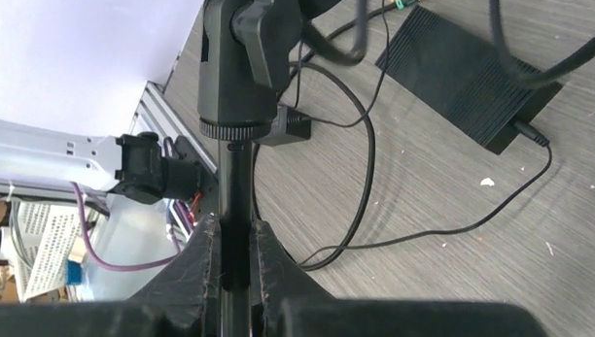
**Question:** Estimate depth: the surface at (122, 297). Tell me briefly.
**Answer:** Its depth is about 78.0 cm.

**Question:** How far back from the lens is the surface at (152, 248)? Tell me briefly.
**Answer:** Depth: 72.9 cm.

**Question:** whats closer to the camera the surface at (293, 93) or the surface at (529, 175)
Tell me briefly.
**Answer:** The surface at (529, 175) is closest.

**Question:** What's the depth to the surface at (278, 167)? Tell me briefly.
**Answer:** I'd say 53.3 cm.

